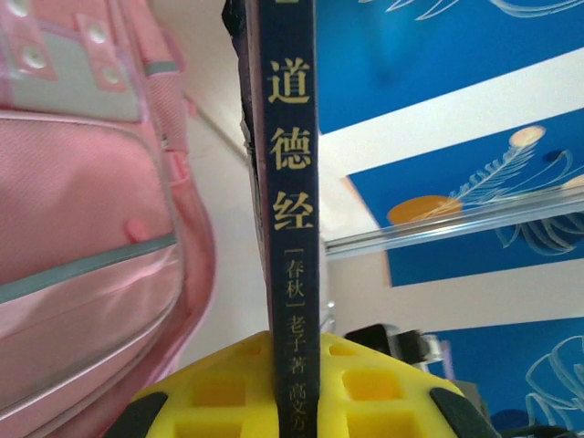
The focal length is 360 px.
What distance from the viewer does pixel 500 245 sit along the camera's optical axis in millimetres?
782

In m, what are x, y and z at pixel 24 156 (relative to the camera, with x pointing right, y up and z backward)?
(-0.157, 0.035, -0.207)

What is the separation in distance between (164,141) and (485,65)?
1.388 ft

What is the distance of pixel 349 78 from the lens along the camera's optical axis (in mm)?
490

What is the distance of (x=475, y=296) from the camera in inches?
29.96

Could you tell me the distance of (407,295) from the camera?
823mm

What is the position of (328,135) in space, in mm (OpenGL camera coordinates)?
(58, 134, -590)

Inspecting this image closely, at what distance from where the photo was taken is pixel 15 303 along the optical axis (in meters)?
0.190

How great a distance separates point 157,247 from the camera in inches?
10.67

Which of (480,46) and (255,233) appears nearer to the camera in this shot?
(480,46)

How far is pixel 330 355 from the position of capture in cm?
7.8

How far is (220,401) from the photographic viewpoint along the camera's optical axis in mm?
72

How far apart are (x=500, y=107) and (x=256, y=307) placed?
0.477m

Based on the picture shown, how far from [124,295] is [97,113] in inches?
5.33

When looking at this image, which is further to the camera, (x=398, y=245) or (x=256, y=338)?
(x=398, y=245)

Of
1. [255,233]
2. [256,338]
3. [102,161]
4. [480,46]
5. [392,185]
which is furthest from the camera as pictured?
[392,185]

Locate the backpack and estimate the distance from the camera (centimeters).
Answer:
(83, 237), 22.8 centimeters

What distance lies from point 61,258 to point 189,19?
322 mm
